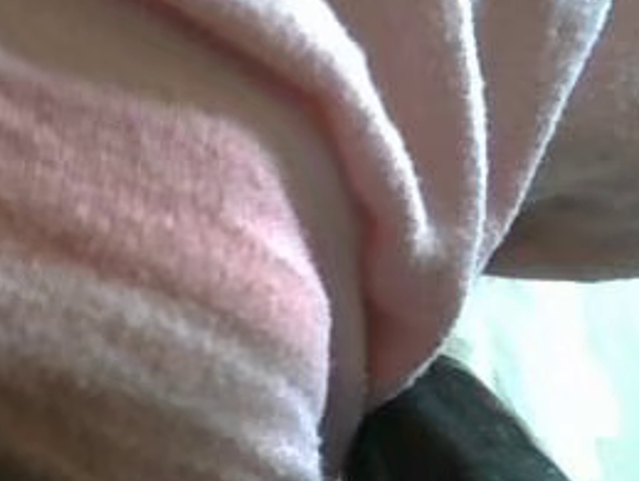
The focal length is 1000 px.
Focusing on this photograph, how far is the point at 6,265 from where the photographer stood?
5.8cm

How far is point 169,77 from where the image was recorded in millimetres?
66

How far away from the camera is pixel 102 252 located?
0.06 metres

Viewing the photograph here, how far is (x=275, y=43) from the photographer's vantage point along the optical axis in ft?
0.23

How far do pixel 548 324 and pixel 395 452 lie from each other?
0.12 metres

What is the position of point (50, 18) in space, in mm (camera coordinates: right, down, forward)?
(-18, -15, 64)

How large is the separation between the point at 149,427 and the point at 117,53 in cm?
2.5

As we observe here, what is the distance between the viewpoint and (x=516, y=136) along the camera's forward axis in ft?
0.29

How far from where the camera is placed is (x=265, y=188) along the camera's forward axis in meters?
0.07

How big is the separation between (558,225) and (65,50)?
0.220 ft

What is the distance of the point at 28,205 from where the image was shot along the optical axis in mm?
60

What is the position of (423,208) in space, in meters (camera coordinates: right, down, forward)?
(0.008, -0.002, 0.078)

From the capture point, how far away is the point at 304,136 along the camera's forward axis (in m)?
0.07

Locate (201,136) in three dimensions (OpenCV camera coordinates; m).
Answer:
(-0.008, -0.007, 0.066)

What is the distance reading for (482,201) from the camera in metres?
0.08

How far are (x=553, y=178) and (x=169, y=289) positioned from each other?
2.15 inches

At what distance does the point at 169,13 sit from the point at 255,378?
2.5cm
